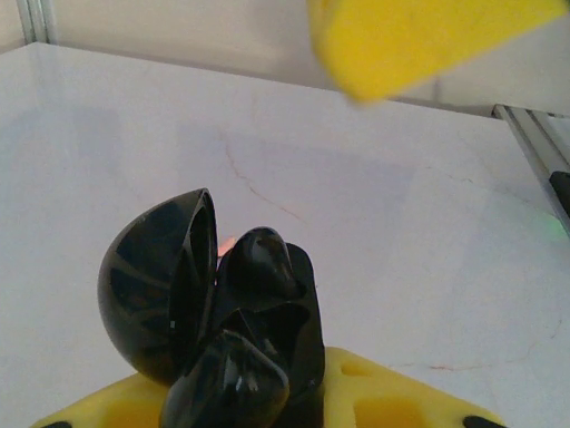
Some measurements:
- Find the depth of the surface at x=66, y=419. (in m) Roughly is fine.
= 0.06
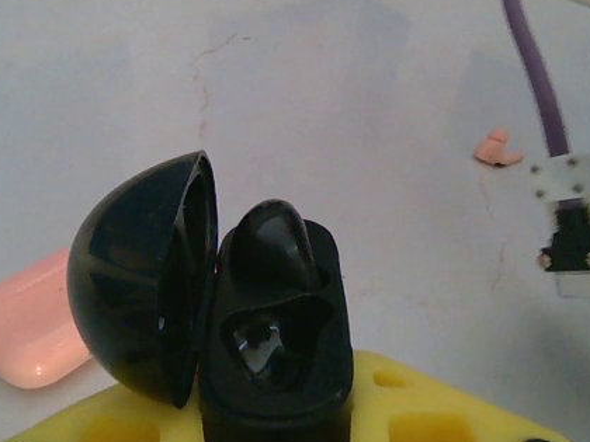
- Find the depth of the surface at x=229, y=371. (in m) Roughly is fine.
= 0.07
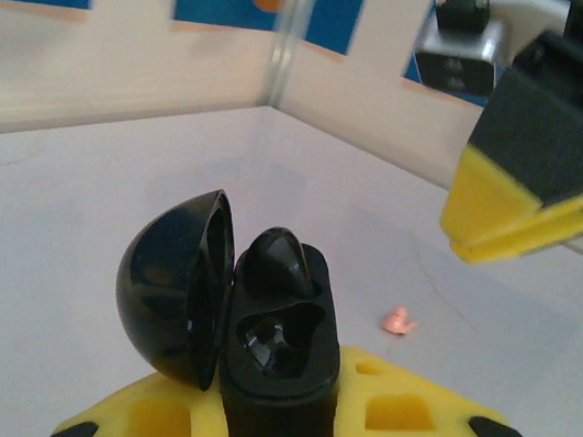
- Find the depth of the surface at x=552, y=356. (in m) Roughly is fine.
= 0.38
